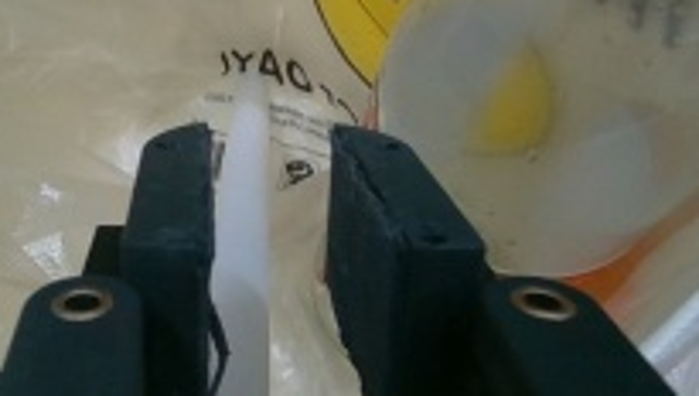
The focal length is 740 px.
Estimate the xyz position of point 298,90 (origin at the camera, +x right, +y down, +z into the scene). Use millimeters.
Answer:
(-19, -40, 273)

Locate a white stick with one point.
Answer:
[236,291]

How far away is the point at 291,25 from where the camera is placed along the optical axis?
10.17 inches

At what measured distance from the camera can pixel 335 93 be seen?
0.265 metres

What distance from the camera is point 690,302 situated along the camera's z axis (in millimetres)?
110

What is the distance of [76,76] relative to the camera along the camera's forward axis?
0.694 ft

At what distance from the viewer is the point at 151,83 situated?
24.3 centimetres

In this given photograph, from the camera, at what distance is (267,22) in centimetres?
25.9

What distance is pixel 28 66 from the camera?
0.629 ft

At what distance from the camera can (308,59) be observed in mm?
264
